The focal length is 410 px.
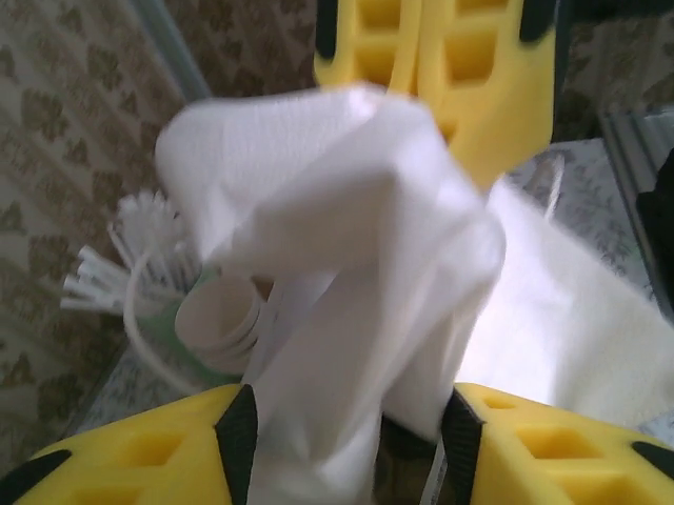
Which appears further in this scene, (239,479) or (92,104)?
(92,104)

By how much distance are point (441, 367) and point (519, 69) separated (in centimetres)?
5.9

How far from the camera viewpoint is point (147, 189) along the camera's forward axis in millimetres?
728

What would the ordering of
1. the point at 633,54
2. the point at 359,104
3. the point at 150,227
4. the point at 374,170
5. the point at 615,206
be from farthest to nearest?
the point at 633,54
the point at 615,206
the point at 150,227
the point at 359,104
the point at 374,170

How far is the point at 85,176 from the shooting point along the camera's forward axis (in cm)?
61.5

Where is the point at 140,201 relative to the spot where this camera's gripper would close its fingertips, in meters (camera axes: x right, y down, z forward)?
(-0.221, -0.091, 0.354)

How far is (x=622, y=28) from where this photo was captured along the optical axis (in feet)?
1.933

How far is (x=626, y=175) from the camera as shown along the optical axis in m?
0.584

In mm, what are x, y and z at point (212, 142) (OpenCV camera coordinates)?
(-29, -25, 94)

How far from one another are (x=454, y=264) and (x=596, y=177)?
65.4cm

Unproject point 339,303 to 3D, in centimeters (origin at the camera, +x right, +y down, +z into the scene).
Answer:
(0.0, 1.0, 8.4)

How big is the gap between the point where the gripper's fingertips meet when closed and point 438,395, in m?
0.020

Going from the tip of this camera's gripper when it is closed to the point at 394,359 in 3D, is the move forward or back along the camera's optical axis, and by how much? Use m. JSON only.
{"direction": "back", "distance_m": 0.019}

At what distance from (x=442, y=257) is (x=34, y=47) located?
0.706 m

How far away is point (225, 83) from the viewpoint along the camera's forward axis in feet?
2.649

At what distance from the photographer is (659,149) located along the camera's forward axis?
598mm

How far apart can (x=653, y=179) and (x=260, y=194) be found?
0.663 metres

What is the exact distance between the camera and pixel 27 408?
1.737ft

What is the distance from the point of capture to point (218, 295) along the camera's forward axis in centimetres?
42.9

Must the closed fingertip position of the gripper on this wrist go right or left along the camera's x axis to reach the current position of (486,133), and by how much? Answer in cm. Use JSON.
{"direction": "right", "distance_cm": 2.8}

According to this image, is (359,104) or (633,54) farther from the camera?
(633,54)

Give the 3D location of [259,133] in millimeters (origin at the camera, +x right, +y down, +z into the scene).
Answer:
(-18, -26, 89)

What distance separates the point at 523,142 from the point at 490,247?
4.1cm

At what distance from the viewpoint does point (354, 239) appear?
73 millimetres

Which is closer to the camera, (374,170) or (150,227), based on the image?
(374,170)

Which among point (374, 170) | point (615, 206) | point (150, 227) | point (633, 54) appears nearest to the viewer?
point (374, 170)

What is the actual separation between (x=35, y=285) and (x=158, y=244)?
234 mm
